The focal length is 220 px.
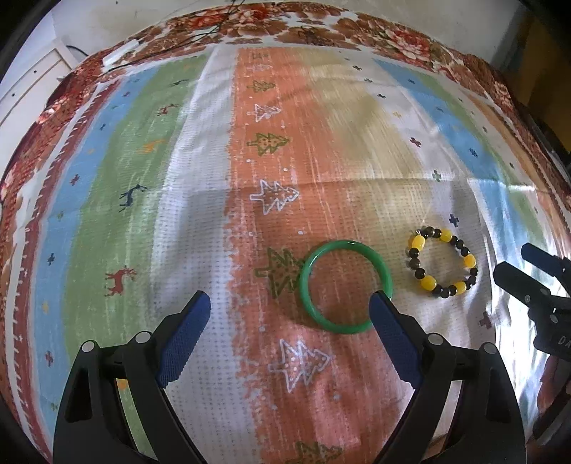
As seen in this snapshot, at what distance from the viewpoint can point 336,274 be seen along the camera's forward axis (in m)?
0.161

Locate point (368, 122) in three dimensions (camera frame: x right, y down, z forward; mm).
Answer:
(101, -145, 242)

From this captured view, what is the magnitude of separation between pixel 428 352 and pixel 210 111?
30.9cm

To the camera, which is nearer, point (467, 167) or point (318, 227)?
point (318, 227)

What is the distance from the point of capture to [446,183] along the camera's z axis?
20.8cm

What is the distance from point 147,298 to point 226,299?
65 millimetres

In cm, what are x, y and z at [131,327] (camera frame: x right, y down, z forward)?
(-12.1, 7.0, 12.5)

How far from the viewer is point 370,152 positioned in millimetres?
217

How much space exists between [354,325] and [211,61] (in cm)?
48.1

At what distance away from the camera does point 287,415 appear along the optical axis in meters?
0.113

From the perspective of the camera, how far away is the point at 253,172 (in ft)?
0.645

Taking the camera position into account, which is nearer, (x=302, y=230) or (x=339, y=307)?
(x=339, y=307)

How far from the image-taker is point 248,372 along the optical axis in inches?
4.90

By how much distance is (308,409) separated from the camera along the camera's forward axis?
115mm

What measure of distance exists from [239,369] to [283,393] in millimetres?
34

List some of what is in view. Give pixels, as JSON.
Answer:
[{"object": "glossy green ring-shaped bangle", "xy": [308, 263]}]

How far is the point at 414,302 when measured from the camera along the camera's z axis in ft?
0.502

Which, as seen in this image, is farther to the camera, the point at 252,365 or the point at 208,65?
the point at 208,65
